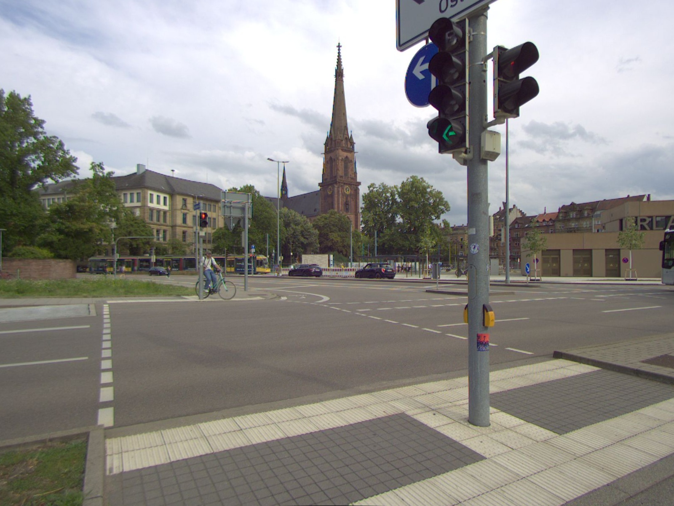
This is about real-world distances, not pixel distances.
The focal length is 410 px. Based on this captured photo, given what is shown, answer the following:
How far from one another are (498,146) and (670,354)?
14.9ft

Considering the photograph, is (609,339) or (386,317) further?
(386,317)

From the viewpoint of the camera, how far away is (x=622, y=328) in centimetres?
852

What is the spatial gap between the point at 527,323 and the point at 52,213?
56889 mm

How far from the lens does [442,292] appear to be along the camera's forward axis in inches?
685

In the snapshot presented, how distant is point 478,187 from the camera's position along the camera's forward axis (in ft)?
12.1

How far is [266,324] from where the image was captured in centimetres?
850

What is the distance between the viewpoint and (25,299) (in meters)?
11.9

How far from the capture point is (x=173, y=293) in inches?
621

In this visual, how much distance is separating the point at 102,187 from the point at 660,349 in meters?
65.9

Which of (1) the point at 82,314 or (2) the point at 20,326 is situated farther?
(1) the point at 82,314

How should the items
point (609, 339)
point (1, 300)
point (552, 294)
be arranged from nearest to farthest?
point (609, 339) < point (1, 300) < point (552, 294)

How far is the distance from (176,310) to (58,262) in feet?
151

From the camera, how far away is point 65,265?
4906 centimetres

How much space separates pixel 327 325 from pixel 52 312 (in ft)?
21.6

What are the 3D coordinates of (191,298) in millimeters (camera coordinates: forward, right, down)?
(13887, -4891, 1456)

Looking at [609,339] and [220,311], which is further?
[220,311]

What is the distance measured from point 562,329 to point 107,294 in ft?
47.2

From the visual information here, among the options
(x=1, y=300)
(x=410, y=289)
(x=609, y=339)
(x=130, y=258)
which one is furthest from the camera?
(x=130, y=258)

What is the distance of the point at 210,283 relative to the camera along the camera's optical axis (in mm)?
15734

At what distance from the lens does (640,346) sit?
6.28 metres

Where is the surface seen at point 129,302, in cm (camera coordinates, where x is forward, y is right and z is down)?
(1220, -610, 139)

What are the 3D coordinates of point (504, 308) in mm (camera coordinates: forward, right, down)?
(11658, 4713, 1503)
